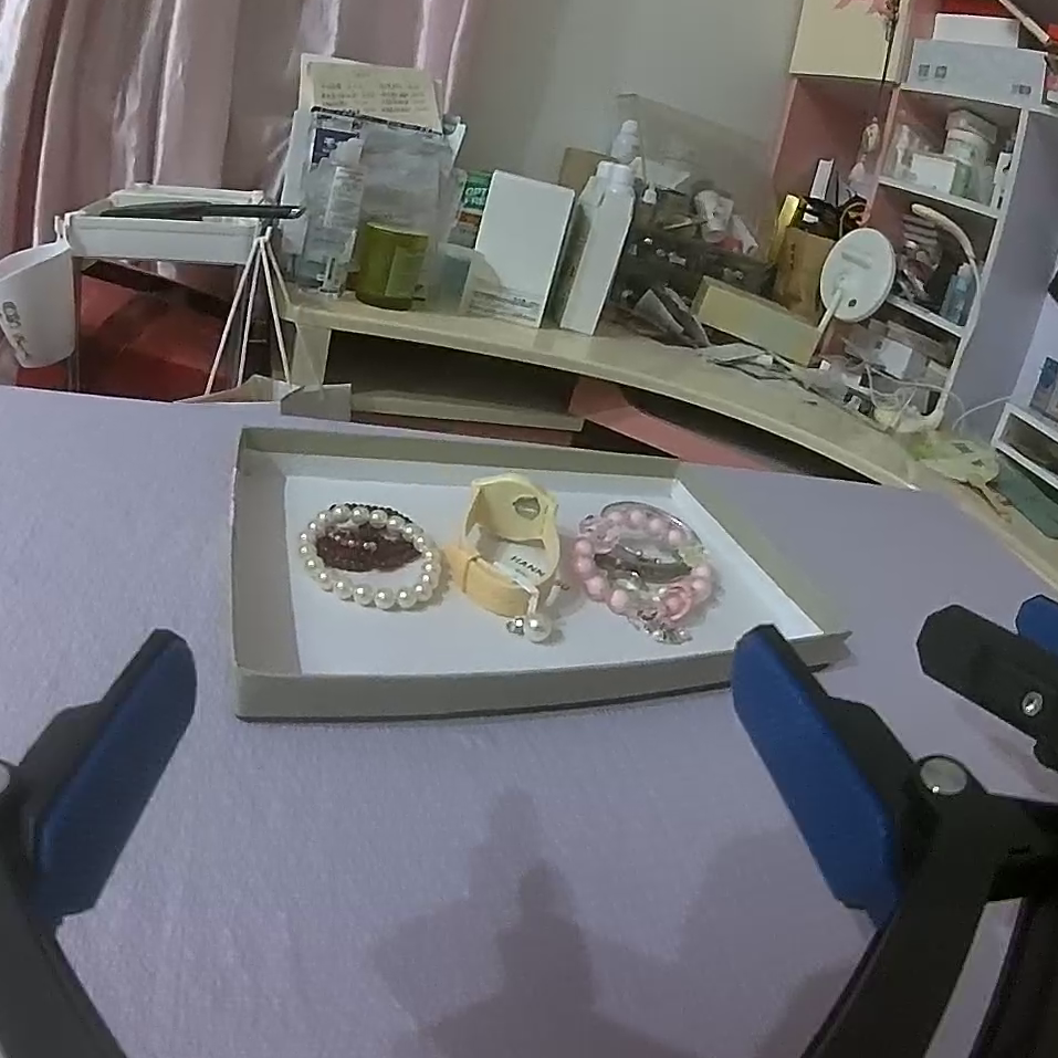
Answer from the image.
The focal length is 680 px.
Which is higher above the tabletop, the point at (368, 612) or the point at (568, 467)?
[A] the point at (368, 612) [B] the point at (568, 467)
[B] the point at (568, 467)
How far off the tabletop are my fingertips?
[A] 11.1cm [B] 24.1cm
[A] 11.1cm
